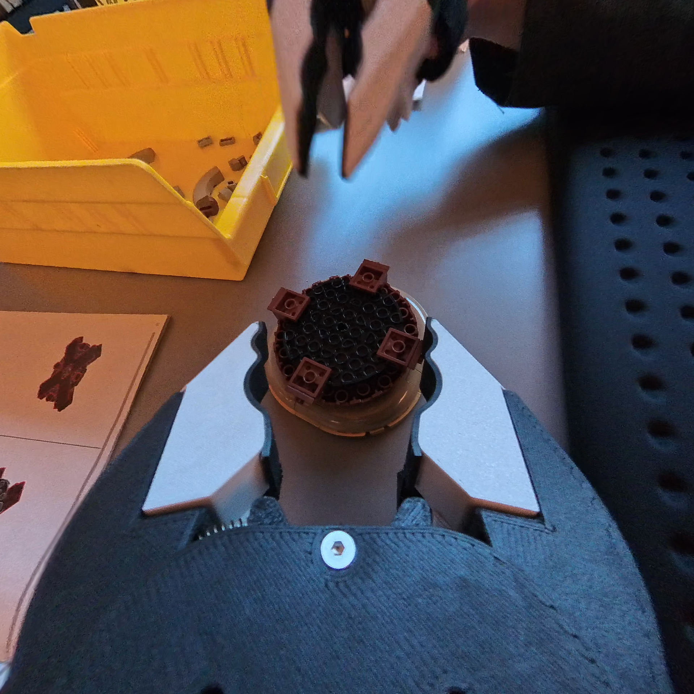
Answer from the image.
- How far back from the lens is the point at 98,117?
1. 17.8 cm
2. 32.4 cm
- 2. 32.4 cm
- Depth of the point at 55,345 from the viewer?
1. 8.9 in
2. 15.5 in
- 1. 8.9 in
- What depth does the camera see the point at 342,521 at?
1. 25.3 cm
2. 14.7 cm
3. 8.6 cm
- 2. 14.7 cm
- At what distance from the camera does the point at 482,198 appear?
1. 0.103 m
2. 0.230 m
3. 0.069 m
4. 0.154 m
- 2. 0.230 m
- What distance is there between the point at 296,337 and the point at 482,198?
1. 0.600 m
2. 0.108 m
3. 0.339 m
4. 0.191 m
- 4. 0.191 m
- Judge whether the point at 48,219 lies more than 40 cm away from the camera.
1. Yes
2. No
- 2. No
